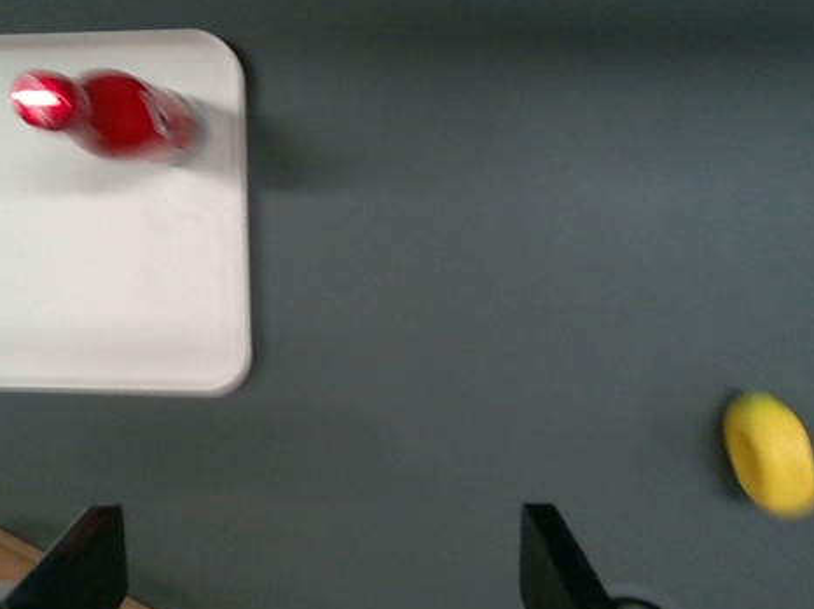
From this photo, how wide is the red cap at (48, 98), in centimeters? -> Roughly 3.6 cm.
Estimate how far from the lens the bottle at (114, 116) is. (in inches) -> Roughly 14.9 in.
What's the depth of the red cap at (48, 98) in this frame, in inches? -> Roughly 13.6 in.
